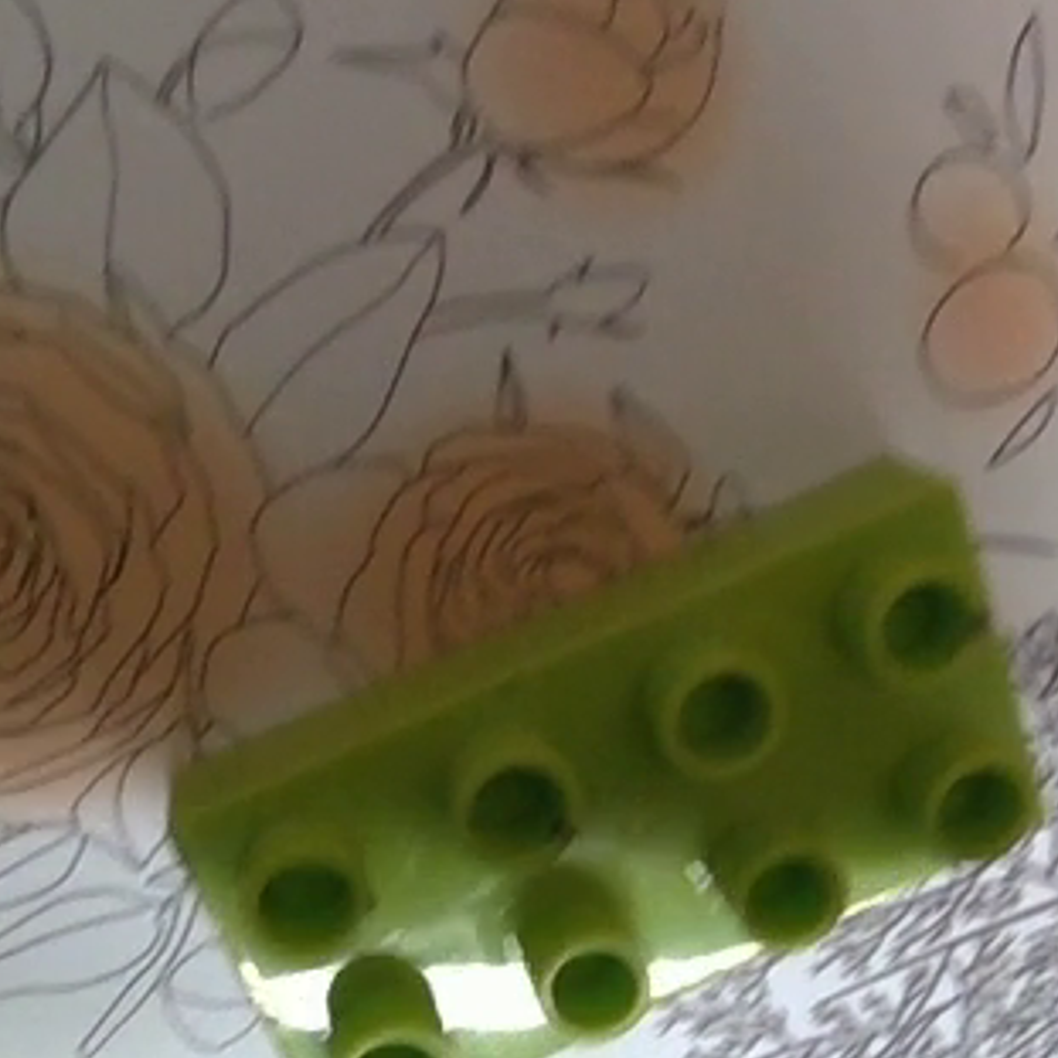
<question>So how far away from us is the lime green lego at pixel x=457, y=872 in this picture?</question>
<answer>Along the camera's viewing axis, the lime green lego at pixel x=457, y=872 is 9.7 cm out.</answer>
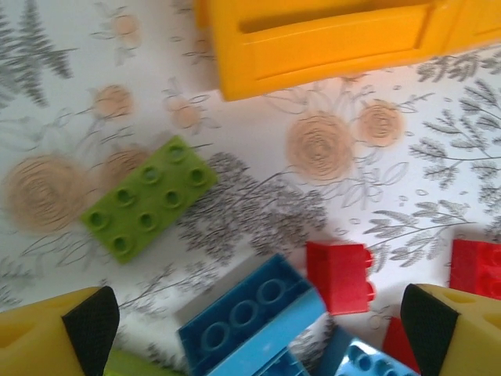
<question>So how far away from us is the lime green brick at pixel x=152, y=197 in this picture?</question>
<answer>Along the camera's viewing axis, the lime green brick at pixel x=152, y=197 is 14.8 cm out.</answer>
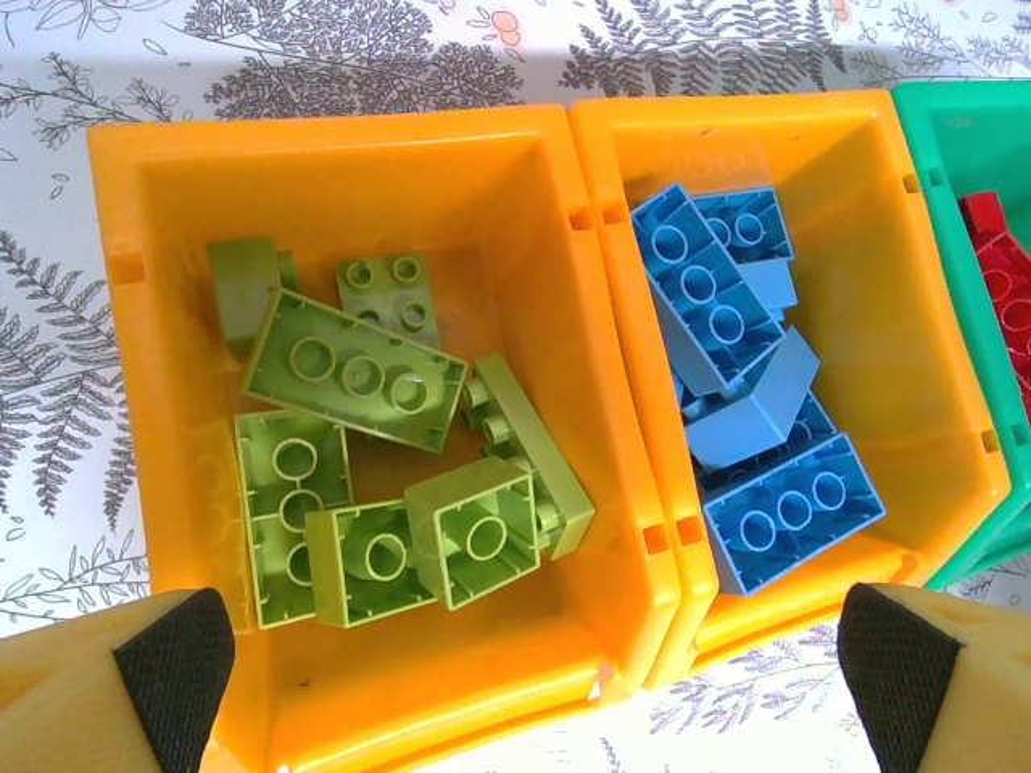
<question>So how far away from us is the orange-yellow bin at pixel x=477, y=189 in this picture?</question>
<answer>Along the camera's viewing axis, the orange-yellow bin at pixel x=477, y=189 is 19.4 cm out.</answer>
